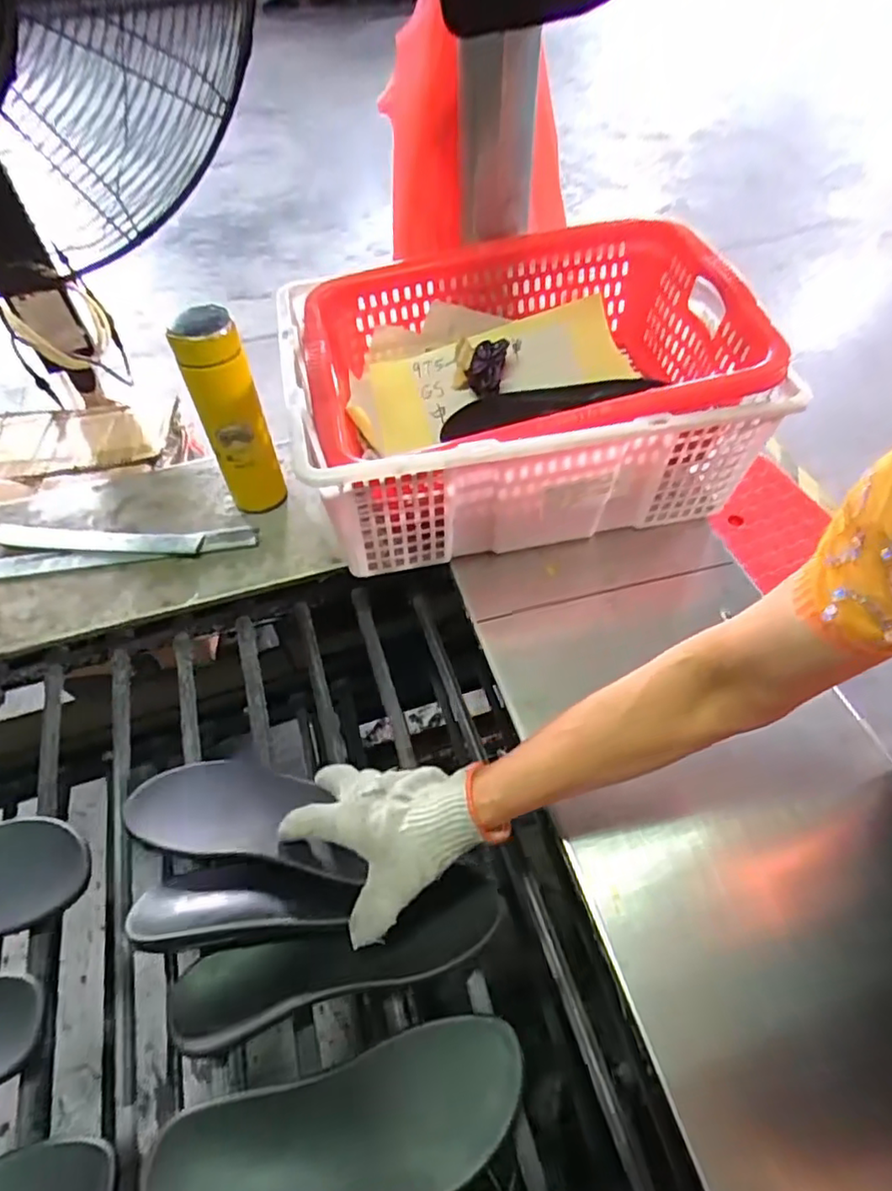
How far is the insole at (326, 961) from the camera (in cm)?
47.7
